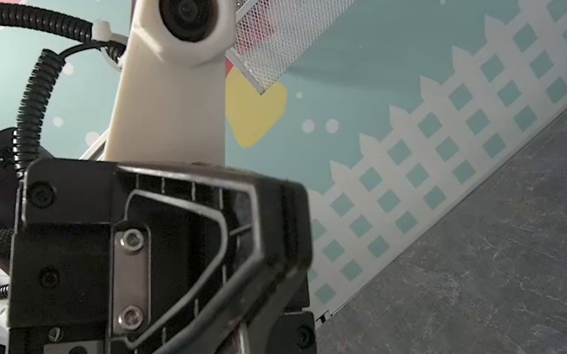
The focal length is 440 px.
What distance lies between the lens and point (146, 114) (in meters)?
0.15

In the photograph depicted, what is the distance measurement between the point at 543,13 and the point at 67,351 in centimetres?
76.7

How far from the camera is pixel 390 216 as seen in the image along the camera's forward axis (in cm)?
73.8

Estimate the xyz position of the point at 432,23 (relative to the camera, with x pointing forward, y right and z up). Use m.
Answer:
(0.665, 0.218, 0.212)

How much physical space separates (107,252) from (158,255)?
2.1cm

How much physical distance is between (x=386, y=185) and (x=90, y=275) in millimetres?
634

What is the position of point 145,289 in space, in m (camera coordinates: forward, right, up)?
(0.122, -0.040, -0.030)

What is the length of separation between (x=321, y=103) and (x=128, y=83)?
0.54 metres

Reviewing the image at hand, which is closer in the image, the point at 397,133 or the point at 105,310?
the point at 105,310

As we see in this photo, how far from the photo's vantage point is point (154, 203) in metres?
0.12

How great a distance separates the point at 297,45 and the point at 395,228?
36.9 cm

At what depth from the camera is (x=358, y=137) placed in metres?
0.70

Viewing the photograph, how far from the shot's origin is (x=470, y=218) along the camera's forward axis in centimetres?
61.9

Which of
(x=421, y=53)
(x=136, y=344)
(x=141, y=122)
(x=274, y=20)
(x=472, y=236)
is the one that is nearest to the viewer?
(x=136, y=344)

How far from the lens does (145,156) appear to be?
5.95 inches

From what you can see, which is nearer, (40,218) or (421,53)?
(40,218)

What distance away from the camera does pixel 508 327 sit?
0.46 metres

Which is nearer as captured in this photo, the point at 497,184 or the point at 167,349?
the point at 167,349

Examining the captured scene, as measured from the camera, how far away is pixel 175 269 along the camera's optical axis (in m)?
0.12

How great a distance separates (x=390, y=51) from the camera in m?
0.67

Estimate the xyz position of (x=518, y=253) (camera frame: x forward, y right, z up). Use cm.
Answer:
(52.0, 27.0, -8.4)

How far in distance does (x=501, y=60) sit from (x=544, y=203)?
9.64 inches

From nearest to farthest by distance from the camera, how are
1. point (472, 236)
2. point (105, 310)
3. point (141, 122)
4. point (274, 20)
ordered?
point (105, 310) → point (141, 122) → point (274, 20) → point (472, 236)
